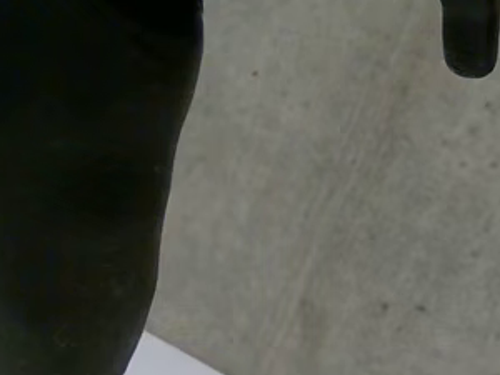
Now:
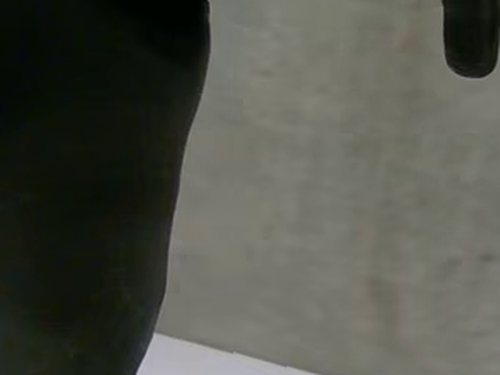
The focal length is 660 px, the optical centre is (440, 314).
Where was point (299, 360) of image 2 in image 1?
[214, 359]
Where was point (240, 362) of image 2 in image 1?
[155, 346]
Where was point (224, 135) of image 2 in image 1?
[198, 122]
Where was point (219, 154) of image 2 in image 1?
[188, 138]
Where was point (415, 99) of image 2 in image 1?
[391, 140]
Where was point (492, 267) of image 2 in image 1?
[422, 319]
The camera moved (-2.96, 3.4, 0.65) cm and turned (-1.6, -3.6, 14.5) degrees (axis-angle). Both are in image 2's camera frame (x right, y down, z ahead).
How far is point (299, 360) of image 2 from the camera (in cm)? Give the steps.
In image 1: (214, 359)
Lens distortion: small
With the camera's turn undone = (214, 359) rotated by (1.6, 3.6, -14.5) degrees = (275, 389)
Disparity in y = 389 − 360 = 29 px
Pixels from centre = 389 − 314 = 75 px
Depth = (focal length × move down − pixels from centre × move ahead) ÷ disparity = (660 × 3.4 − 75 × 0.65) ÷ 29 = (2244 − 48.75) ÷ 29 = 2195.25 ÷ 29 = 75.7 cm
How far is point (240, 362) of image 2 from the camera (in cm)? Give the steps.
In image 1: (155, 346)
Lens distortion: small
With the camera's turn undone = (155, 346) rotated by (1.6, 3.6, -14.5) degrees = (217, 391)
Disparity in y = 391 − 362 = 29 px
Pixels from centre = 391 − 314 = 77 px
Depth = (focal length × move down − pixels from centre × move ahead) ÷ disparity = (660 × 3.4 − 77 × 0.65) ÷ 29 = (2244 − 50.05) ÷ 29 = 2193.95 ÷ 29 = 75.7 cm
